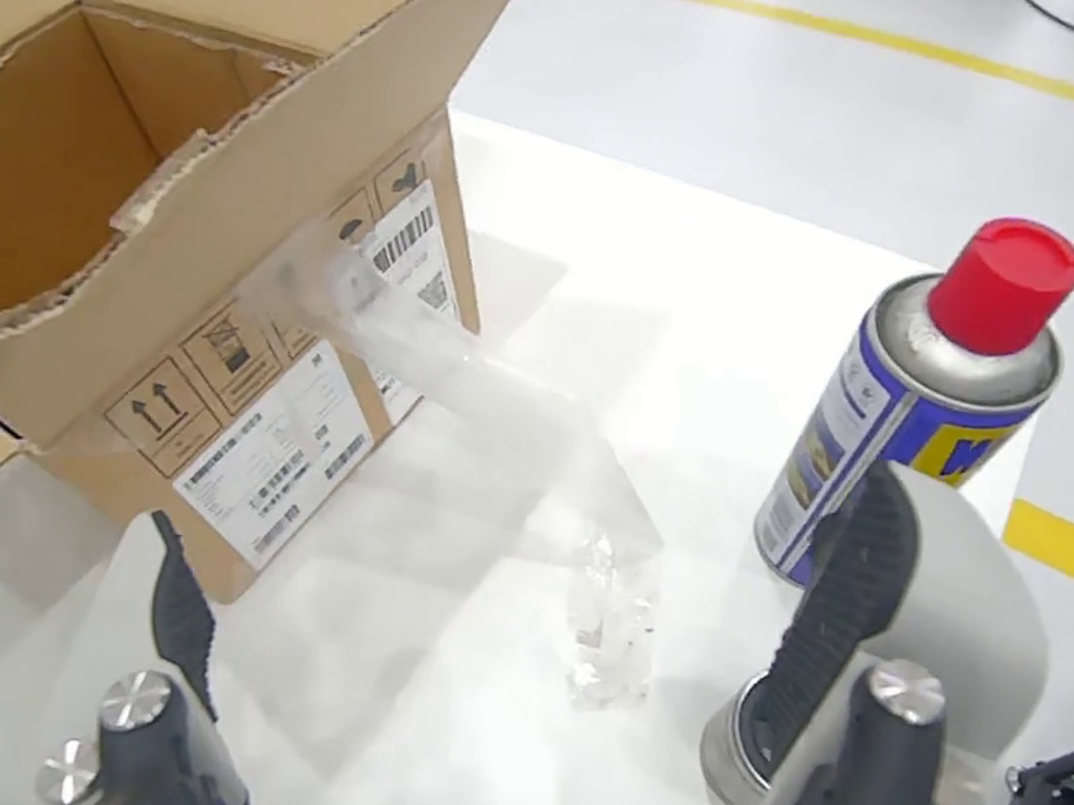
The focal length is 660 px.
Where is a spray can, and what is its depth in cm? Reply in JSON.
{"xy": [954, 357], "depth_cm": 20.6}
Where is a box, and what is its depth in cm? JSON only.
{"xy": [17, 200], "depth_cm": 43.7}
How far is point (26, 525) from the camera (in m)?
0.393
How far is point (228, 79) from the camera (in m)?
0.384
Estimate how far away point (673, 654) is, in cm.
33.1
